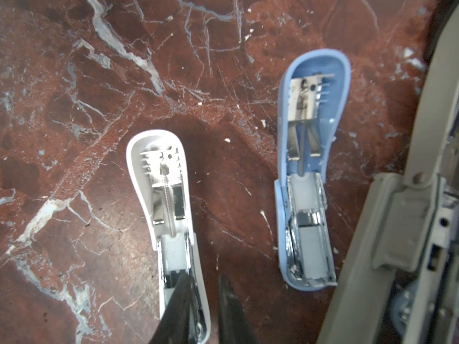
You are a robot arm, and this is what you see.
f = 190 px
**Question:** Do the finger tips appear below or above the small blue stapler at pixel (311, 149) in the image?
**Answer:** Below

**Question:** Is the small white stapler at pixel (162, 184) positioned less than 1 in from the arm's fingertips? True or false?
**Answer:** False

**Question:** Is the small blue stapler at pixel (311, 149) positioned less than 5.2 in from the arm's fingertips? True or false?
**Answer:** True

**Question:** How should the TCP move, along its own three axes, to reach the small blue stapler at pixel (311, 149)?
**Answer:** Right: 2.3 in, up: 2.1 in and forward: 1.3 in

